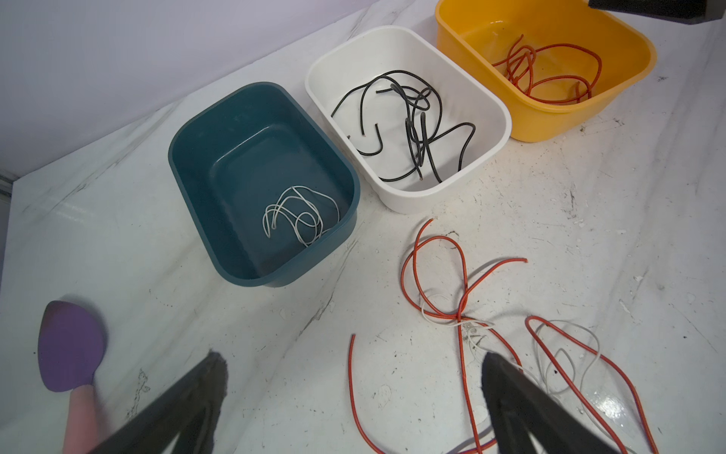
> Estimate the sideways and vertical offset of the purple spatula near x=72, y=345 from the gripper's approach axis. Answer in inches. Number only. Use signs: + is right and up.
(-12.8, -6.3)
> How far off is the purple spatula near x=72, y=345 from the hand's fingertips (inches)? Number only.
15.4
